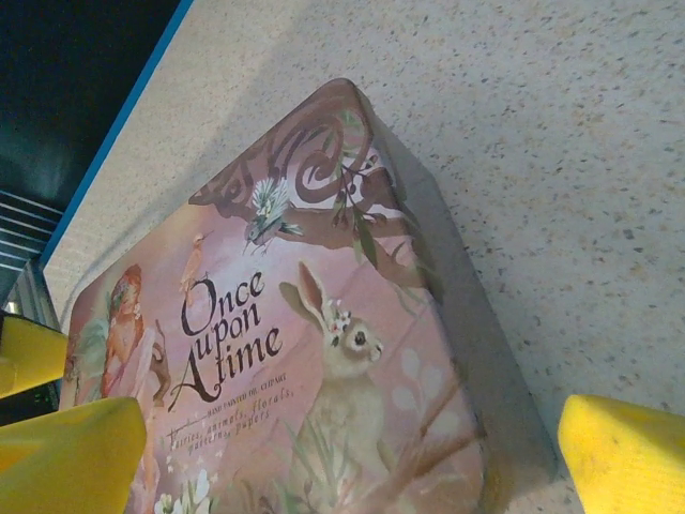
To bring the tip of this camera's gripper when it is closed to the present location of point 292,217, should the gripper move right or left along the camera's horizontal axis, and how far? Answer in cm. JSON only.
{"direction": "left", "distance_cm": 2.3}

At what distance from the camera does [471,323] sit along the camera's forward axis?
150mm

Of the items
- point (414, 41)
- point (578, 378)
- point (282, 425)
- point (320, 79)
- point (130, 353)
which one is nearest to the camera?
point (282, 425)

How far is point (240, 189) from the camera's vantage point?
20.5cm

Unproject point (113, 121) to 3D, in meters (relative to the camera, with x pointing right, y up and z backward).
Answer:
(-0.360, 0.219, -0.650)

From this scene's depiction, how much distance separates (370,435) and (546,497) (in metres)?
0.093

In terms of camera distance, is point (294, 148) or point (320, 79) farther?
point (320, 79)

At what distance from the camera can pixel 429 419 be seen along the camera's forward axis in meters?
0.115

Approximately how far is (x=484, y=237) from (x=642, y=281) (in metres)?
0.070

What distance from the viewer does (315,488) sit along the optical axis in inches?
5.11

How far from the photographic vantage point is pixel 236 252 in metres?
0.193

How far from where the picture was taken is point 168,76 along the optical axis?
0.541 meters

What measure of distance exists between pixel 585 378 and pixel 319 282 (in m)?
0.115

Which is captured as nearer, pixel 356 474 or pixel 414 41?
pixel 356 474

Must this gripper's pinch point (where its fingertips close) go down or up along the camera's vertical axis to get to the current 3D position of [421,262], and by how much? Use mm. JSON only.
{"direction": "up", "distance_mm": 34}

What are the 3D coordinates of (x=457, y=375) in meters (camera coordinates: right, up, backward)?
(0.031, -0.031, -0.114)

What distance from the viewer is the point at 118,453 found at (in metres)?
0.086

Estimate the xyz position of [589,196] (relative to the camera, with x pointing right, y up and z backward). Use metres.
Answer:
(0.111, 0.029, -0.189)

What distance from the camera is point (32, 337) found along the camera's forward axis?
11.76 inches

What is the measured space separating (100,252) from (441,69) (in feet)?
1.450

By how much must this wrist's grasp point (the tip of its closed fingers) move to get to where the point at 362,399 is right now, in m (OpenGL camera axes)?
(0.004, -0.008, -0.037)

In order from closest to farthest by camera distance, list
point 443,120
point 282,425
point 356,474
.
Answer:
point 356,474, point 282,425, point 443,120

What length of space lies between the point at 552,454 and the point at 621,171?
125mm

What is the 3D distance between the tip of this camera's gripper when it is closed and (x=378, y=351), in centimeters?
4.0

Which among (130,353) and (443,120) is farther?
(443,120)

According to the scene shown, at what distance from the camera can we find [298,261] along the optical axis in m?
0.166

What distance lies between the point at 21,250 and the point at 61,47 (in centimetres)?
30.9
